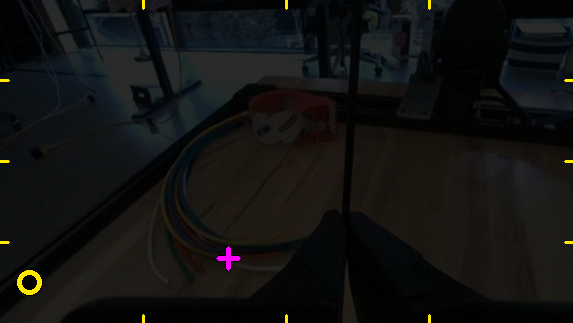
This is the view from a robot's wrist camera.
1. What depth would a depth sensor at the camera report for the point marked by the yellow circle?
35.2 cm.
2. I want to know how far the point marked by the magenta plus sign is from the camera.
35.1 cm.
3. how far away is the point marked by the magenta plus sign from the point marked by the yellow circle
19.5 cm.
